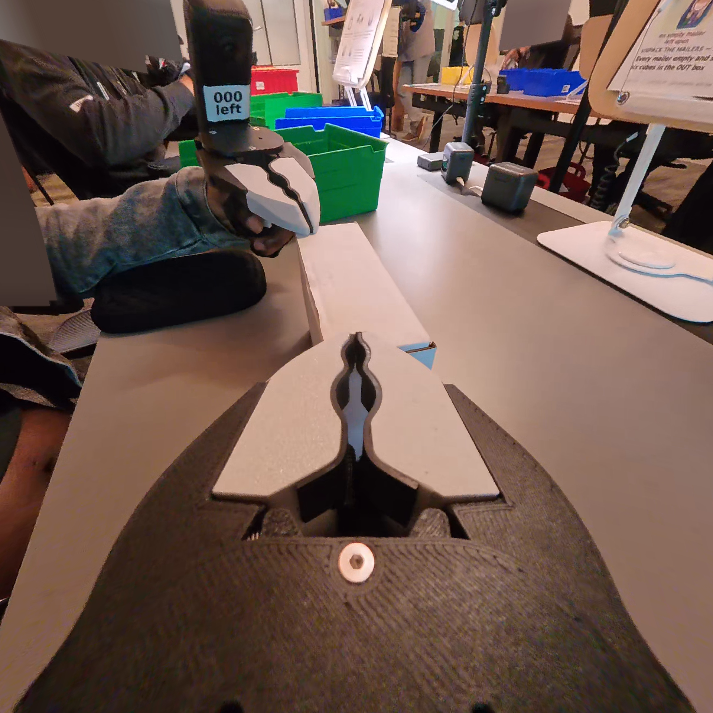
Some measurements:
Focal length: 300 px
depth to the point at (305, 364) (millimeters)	105
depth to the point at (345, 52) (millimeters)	1018
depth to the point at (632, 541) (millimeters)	176
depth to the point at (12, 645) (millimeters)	149
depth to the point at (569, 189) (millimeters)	2068
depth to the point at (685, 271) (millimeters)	366
